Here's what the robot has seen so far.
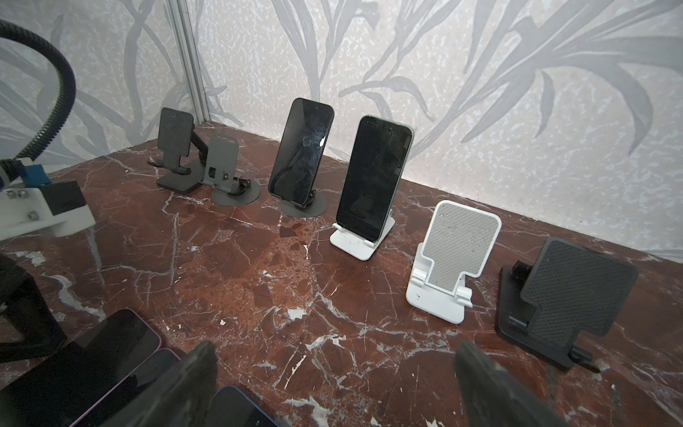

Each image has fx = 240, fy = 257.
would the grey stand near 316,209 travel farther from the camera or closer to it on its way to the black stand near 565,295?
Closer.
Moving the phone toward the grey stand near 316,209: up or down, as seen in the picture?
Down.
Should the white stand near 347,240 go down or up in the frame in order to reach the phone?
Up.
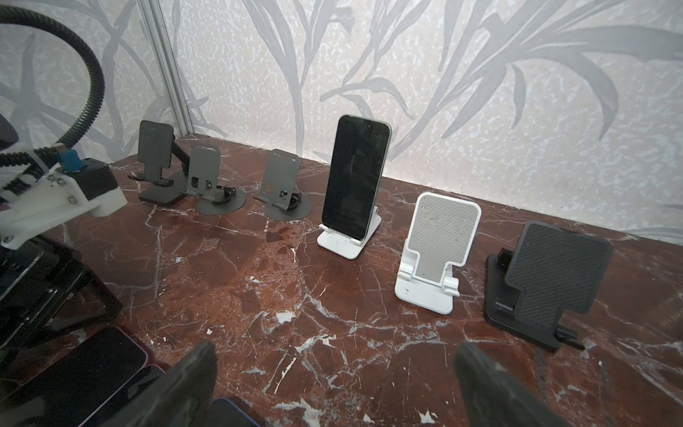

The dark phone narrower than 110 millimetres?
Yep.
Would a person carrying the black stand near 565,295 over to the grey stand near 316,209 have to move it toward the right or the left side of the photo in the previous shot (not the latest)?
Left.
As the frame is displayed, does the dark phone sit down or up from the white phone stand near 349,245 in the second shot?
Up.
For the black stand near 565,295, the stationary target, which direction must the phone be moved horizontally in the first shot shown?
Right.
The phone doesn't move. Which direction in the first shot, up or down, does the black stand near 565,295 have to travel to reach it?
Up.
